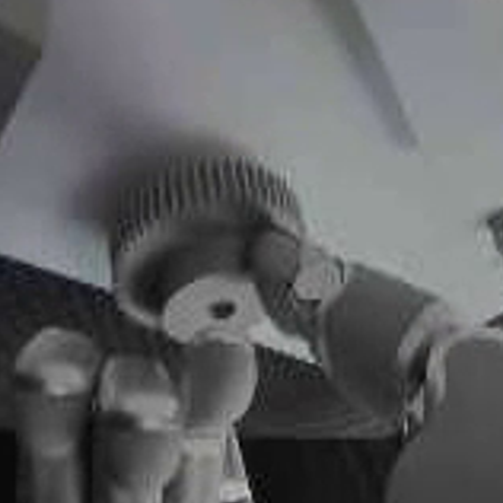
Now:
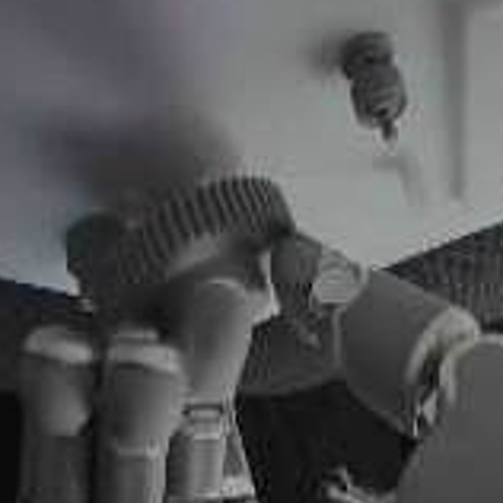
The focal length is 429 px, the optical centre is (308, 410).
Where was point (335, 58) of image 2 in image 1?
[479, 221]
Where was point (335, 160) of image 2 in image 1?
[467, 266]
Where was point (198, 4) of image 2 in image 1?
[428, 209]
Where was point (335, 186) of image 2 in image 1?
[463, 279]
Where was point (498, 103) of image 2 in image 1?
out of view
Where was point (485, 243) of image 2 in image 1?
out of view
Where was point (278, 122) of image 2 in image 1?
[444, 252]
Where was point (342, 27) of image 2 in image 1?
[485, 208]
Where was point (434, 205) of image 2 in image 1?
out of view
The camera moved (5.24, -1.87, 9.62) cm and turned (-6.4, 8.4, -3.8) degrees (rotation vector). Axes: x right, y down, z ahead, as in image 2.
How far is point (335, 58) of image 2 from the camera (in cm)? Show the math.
Match in image 1: (479, 221)
Lens distortion: too large to triangulate
Depth ≈ 9.3 cm
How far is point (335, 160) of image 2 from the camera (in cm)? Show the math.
Match in image 1: (467, 266)
Lens distortion: too large to triangulate
Depth ≈ 13.6 cm
